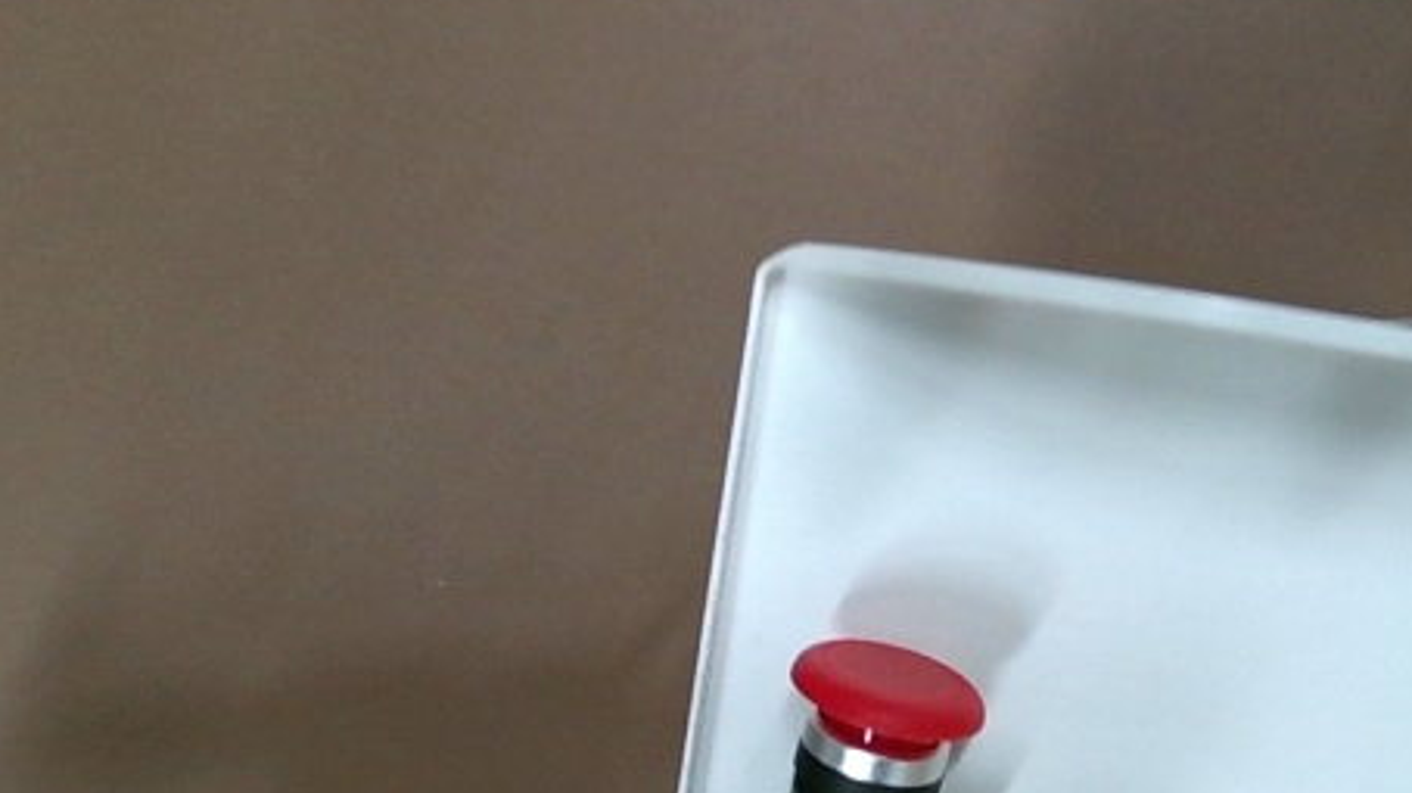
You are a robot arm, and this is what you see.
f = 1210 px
How long is the red-capped button at its longest point, in centimetres? A rough figure will do. Leave out the unit.
4
How much distance separates the camera from the red-capped button, in centimetres? A rough figure will do. Leave out the unit.
23
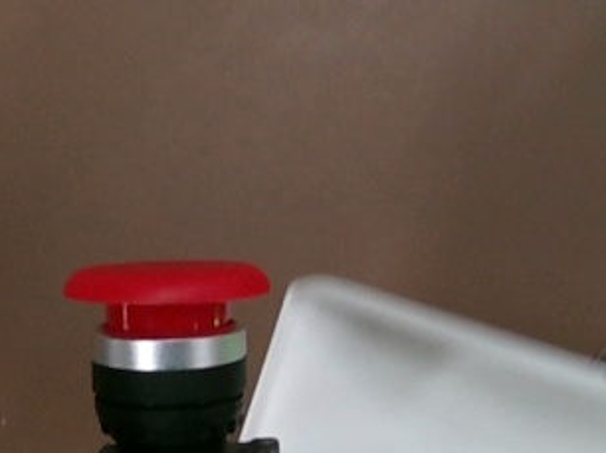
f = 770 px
How much distance separates the camera from the red-capped button located at (155, 299), in centimetres? A rough figure will do. Leave out the unit.
14
